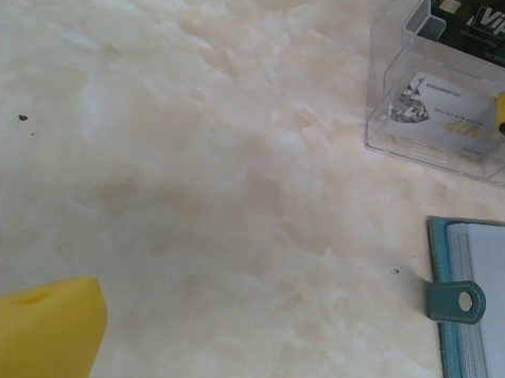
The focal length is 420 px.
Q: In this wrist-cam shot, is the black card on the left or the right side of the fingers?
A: Right.
